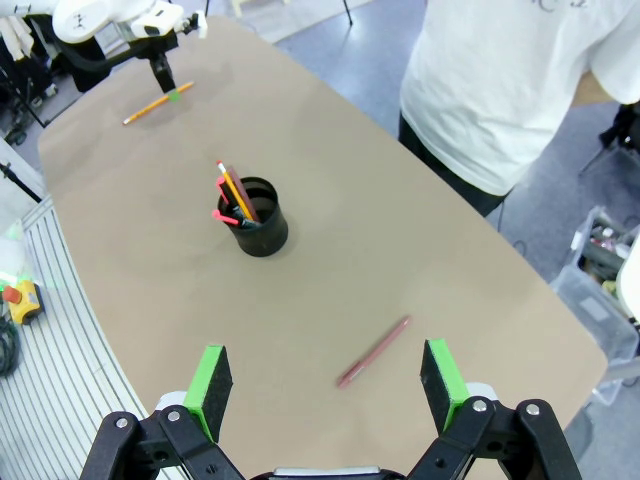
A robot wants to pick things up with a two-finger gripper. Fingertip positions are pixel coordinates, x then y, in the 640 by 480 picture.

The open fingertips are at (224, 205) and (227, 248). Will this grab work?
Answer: Yes

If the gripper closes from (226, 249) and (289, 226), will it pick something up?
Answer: No

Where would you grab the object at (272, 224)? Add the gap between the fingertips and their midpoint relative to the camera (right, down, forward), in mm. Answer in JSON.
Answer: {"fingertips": [[220, 230], [283, 209]], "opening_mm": 90, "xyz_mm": [-91, -41, 480]}

